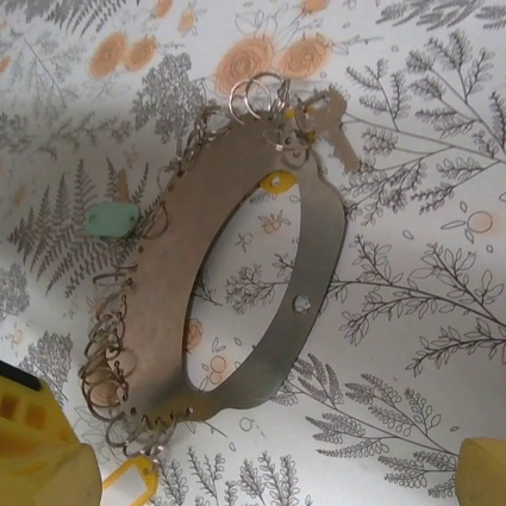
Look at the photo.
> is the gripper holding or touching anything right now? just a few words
doesn't look like it's holding anything
> How much does the wrist need to advance for the fingertips to be even with the spot at <331, 125>?
172 millimeters
> how much do i slide the jaws over and up or down so they're lined up on the spot at <331, 125>
29 millimeters to the right, 46 millimeters up
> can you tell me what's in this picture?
a curved metal key holder with lots of small rings, a few tags and some keys is lying on a floral-patterned surface, with yellow gripper parts at the bottom edges.
> Does the end effector have to travel left to line up with the spot at <111, 218>? (yes/no)
Yes
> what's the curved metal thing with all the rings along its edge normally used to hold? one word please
keys
